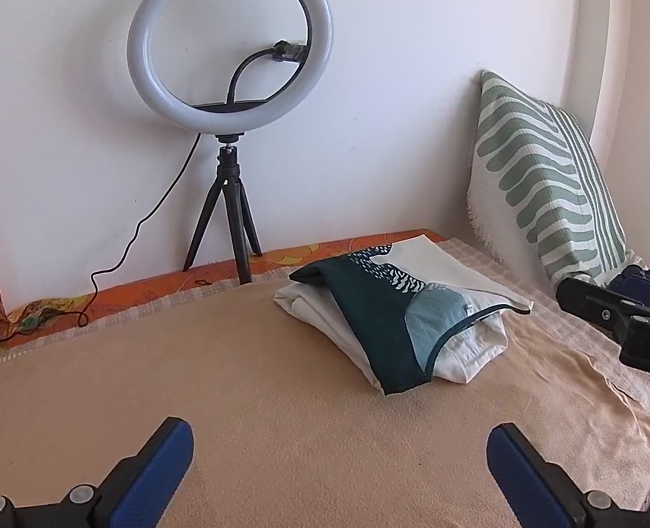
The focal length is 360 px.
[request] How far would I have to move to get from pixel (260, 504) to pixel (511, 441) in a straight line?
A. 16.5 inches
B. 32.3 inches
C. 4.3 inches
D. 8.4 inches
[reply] D
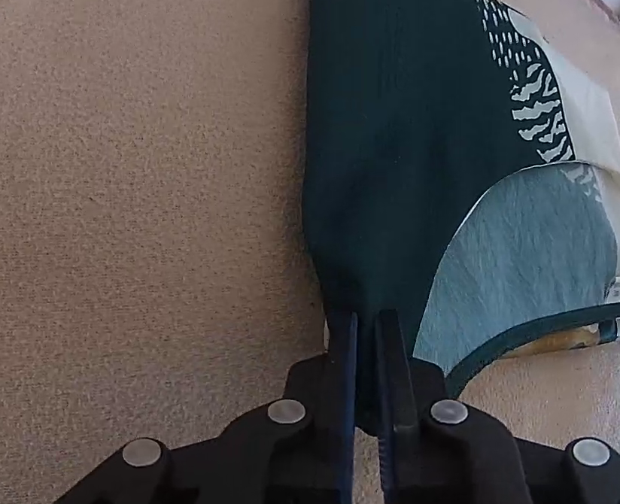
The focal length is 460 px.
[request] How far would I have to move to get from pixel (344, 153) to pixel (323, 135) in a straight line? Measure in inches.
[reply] 0.4 inches
